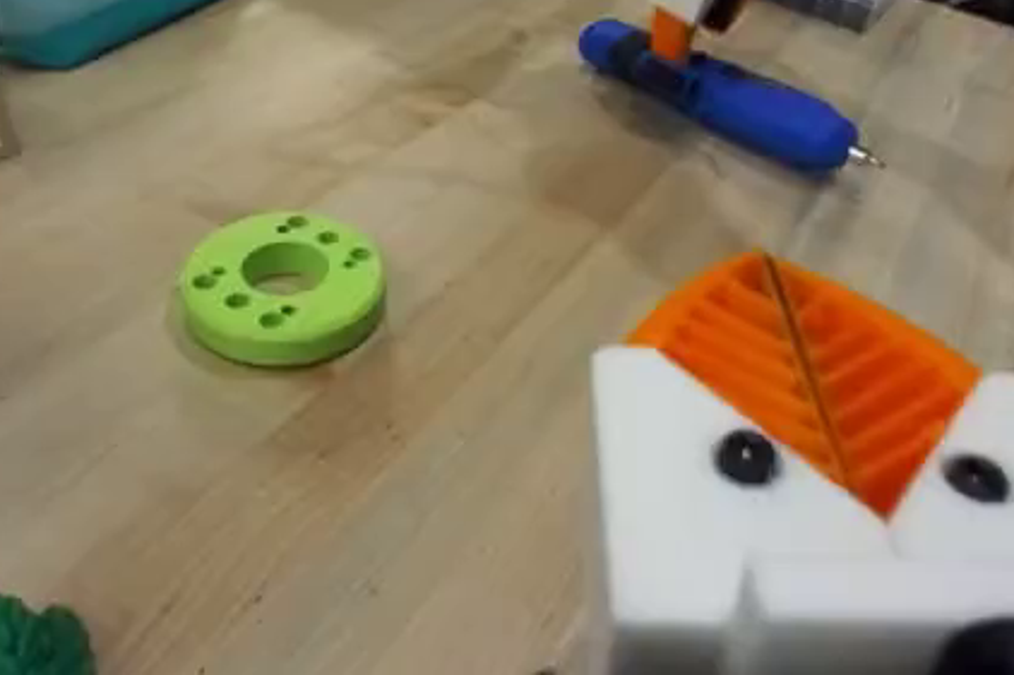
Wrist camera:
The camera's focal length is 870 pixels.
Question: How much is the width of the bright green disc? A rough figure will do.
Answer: 84 millimetres

